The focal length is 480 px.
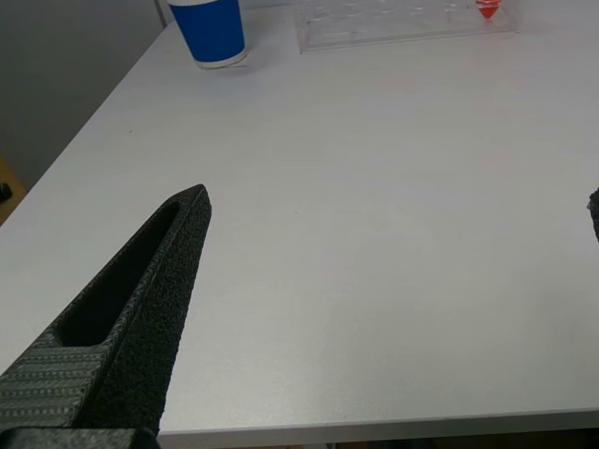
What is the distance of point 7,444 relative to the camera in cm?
6.6

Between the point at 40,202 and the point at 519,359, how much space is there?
0.364m

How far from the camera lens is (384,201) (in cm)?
32.5

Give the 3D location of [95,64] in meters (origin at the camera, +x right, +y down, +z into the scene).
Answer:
(-0.332, -0.266, 0.836)

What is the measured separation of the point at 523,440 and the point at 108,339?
0.203 metres

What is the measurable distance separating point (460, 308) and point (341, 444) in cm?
9.1

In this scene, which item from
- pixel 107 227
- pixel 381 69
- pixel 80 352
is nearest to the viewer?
pixel 80 352

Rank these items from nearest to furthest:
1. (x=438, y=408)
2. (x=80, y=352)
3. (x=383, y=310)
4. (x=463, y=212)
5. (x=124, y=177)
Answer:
(x=80, y=352), (x=438, y=408), (x=383, y=310), (x=463, y=212), (x=124, y=177)

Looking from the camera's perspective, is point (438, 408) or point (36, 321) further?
point (36, 321)

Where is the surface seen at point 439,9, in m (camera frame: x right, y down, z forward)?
(0.158, -0.242, 0.517)

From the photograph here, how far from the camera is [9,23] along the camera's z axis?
808 mm

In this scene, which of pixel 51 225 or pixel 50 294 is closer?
pixel 50 294

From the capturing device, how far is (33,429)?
0.221 ft

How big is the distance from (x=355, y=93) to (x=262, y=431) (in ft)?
1.053

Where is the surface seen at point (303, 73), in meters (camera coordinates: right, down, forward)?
(0.006, -0.158, 0.502)

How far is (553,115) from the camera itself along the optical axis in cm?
36.5

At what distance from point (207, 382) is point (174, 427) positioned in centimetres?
2.4

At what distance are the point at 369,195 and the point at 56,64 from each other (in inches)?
28.69

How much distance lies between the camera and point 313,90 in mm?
468

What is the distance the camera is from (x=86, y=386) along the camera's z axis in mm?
73

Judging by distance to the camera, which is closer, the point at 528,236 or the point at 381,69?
the point at 528,236

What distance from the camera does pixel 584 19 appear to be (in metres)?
0.492

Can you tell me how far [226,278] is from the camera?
11.82 inches
